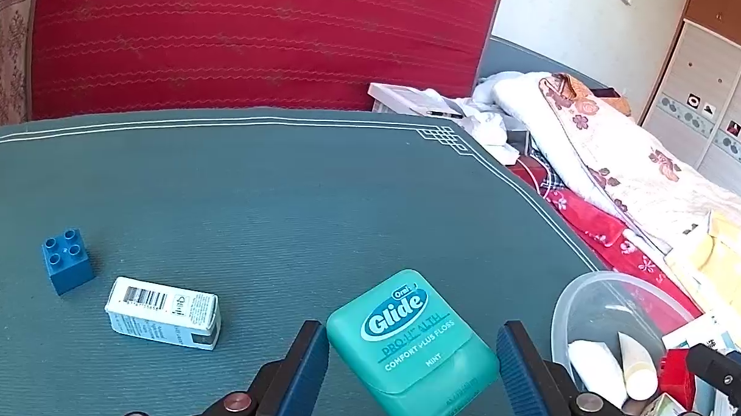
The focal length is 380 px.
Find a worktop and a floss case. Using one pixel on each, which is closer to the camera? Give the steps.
Worktop: at (294, 217), depth ≈ 29.4 cm
Floss case: at (413, 352), depth ≈ 10.4 cm
Comparison: 10.4 < 29.4
Answer: floss case
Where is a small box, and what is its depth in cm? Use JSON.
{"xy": [164, 312], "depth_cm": 16.0}
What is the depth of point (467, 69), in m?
1.505
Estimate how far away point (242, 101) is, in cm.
101.0
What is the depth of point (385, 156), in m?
0.431
